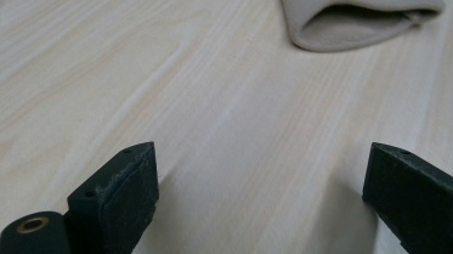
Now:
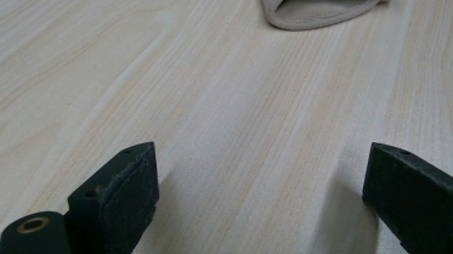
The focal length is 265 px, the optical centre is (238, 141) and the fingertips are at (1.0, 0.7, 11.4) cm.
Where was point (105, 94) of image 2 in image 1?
[117, 111]
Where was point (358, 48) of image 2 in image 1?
[387, 74]
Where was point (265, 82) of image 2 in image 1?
[286, 106]
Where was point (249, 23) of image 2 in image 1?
[271, 42]
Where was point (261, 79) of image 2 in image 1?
[282, 103]
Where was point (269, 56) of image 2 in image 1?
[291, 79]
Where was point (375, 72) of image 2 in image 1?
[405, 101]
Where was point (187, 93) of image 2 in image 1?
[203, 115]
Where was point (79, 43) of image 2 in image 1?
[95, 54]
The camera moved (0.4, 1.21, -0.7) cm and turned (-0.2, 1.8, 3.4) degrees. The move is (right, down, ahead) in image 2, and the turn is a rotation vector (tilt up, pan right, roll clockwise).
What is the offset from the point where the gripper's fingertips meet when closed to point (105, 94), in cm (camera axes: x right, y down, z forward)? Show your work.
Match in image 1: (117, 111)
Lens distortion: small
Corrected for the turn = (117, 111) rotated by (0.2, -1.8, -3.4) degrees = (105, 117)
Disparity in y = 117 - 94 = 23 px
Pixels from centre = 117 - 141 = -24 px
Depth = (focal length * move down - pixels from centre * move ahead) / disparity = (265 * 1.21 - (-24) * (-0.7)) / 23 = (320.65 - 16.8) / 23 = 303.85 / 23 = 13.2 cm
Right of the camera = (x - centre x) * depth / focal length = (105 - 238) * 13.2 / 265 = -6.6 cm
Down from the camera = (y - centre y) * depth / focal length = (94 - 141) * 13.2 / 265 = -2.3 cm
Offset = (right, down, depth) - fingertips = (-6.6, -2.3, 13.2) - (1.0, 0.7, 11.4) = (-7.6, -3.0, 1.8) cm
Is that point where the fingertips would close? no
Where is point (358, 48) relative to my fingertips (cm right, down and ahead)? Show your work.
Match in image 1: (387, 74)
Lens distortion: small
Corrected for the turn = (387, 74) rotated by (0.2, -1.8, -3.4) degrees = (372, 66)
Disparity in y = 66 - 48 = 18 px
Pixels from centre = 66 - 141 = -75 px
Depth = (focal length * move down - pixels from centre * move ahead) / disparity = (265 * 1.21 - (-75) * (-0.7)) / 18 = (320.65 - 52.5) / 18 = 268.15 / 18 = 14.9 cm
Right of the camera ~ 6.9 cm
Down from the camera ~ -5.3 cm
Offset = (right, down, depth) - fingertips = (6.9, -5.3, 14.9) - (1.0, 0.7, 11.4) = (5.9, -6.0, 3.5) cm
Is that point where the fingertips would close? no
